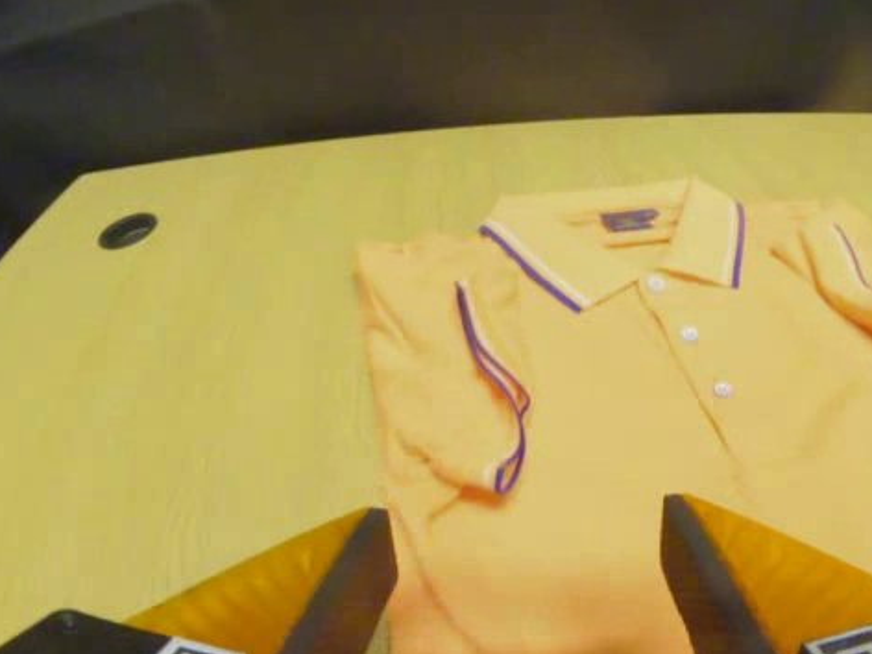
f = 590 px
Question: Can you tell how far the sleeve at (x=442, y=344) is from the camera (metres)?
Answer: 0.294 m

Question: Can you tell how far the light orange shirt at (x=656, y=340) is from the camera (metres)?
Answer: 0.306 m

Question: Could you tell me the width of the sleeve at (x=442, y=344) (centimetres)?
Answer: 7.7 cm

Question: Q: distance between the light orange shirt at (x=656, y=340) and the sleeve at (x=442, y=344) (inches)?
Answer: 4.4 in

